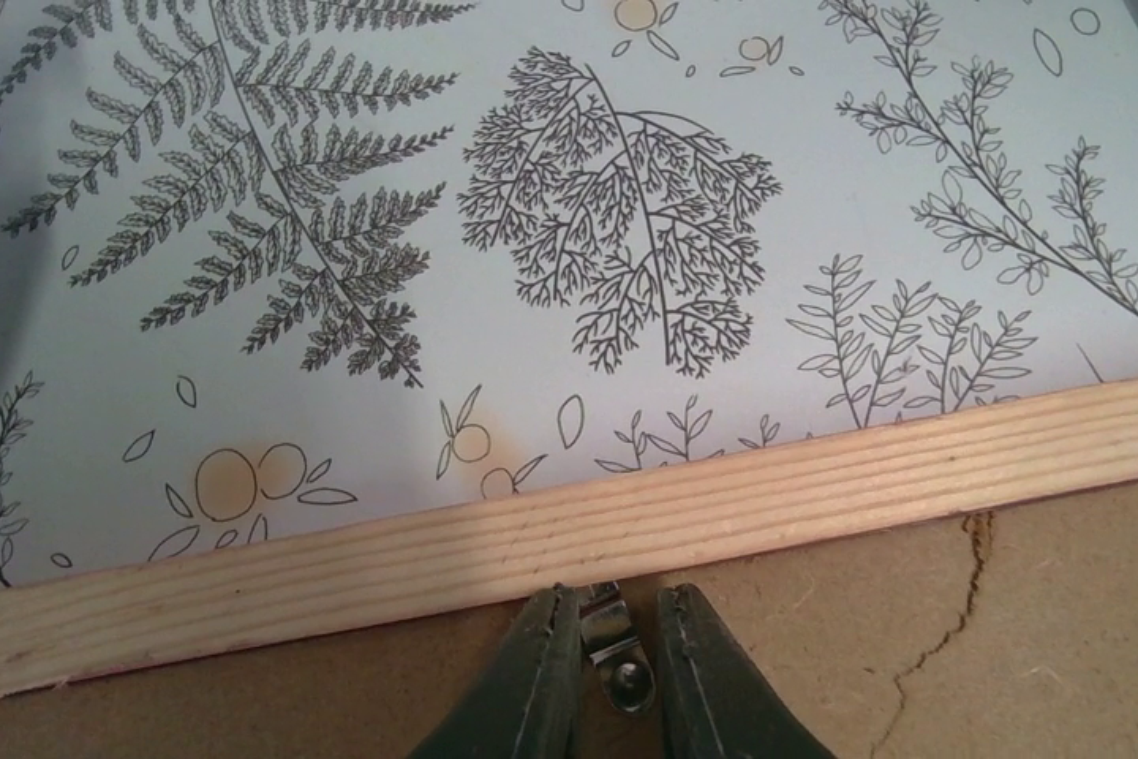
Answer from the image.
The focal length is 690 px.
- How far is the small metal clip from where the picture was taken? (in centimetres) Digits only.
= 10.0
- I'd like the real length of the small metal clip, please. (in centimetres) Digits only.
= 1.9
